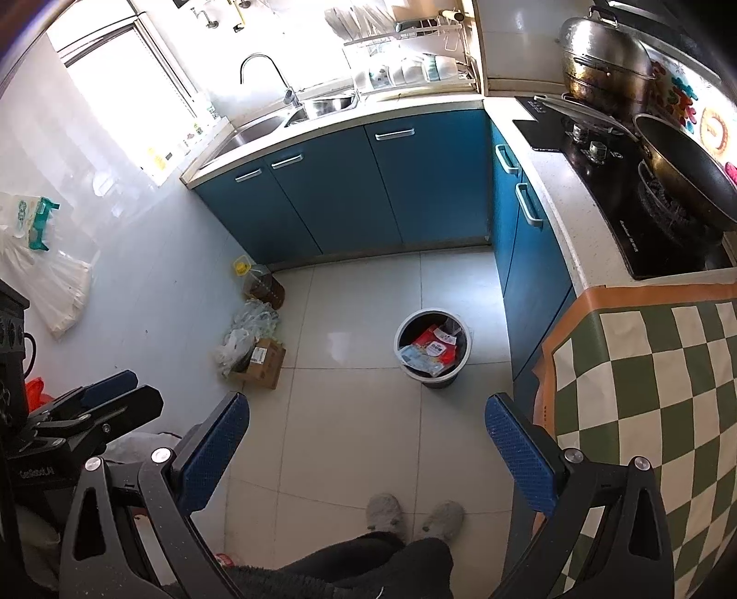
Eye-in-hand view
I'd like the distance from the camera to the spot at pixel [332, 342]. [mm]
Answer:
1283 mm.
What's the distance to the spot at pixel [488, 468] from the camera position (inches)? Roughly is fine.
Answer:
33 in.
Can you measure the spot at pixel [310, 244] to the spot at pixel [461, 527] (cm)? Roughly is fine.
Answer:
140 cm.
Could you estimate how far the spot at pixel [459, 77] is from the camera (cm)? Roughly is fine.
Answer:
65 cm.
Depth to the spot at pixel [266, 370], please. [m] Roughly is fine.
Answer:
1.19 m.
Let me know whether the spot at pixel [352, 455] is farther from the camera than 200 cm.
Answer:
No.
